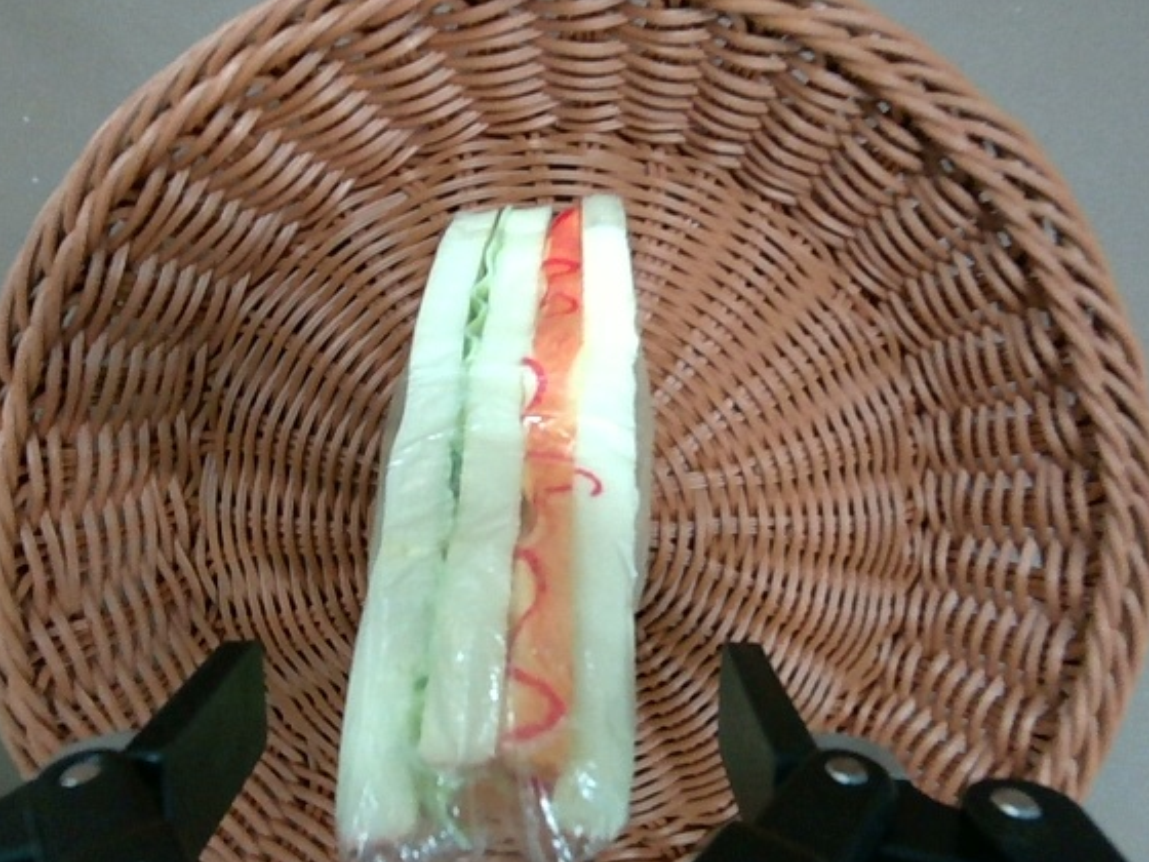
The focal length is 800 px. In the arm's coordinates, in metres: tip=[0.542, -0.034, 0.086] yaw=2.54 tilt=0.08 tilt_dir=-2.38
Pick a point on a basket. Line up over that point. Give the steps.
Basket: pixel (881, 310)
Where the gripper would land: (498, 657)
Gap right in the picture ≈ 0.107 m
Gap up in the picture ≈ 0.072 m
Picture right, in the arm's axes = (cos(yaw), sin(yaw)) = (cos(2.54), sin(2.54)) = (-0.824, 0.566)
Picture up, in the arm's axes = (-sin(yaw), cos(yaw)) = (-0.566, -0.824)
Move = gap right × picture right + gap up × picture up = 0.107 × (-0.824, 0.566) + 0.072 × (-0.566, -0.824) = (-0.129, 0.001) m
New position = tip + move = (0.542, -0.034) + (-0.129, 0.001) = (0.413, -0.033) m
Distance to move = √((-0.129)² + 0.001²) = 0.129 m
Lined up before the move (within 0.02 m)? 0.129 ≥ 0.02, so no
